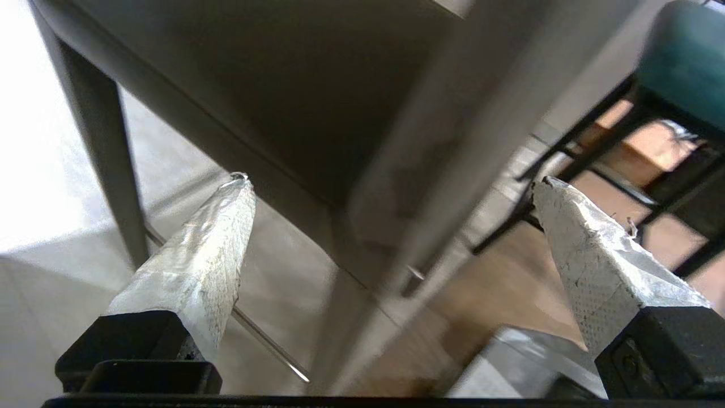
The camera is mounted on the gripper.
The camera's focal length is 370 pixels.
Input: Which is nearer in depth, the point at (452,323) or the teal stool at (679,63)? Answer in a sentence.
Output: Pretty sure it's the teal stool at (679,63).
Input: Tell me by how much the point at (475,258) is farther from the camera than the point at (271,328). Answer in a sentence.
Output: That's about 27.8 cm.
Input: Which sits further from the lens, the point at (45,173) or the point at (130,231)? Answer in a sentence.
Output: My answer is the point at (45,173).
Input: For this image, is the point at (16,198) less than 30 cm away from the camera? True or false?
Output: False
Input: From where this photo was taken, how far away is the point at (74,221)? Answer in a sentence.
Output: The depth is 75.5 cm.
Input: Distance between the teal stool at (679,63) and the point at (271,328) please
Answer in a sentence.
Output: It comes to 83.8 cm.
